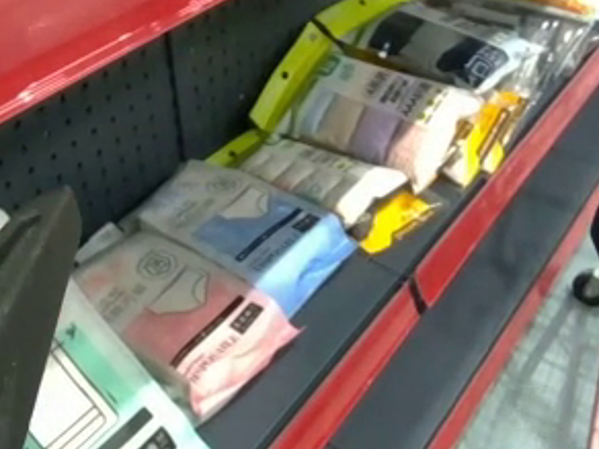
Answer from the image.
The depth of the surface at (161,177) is seventy-six centimetres.
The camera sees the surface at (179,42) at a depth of seventy-one centimetres.
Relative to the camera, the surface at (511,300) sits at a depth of one hundred thirteen centimetres.
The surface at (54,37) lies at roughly eighteen centimetres from the camera.
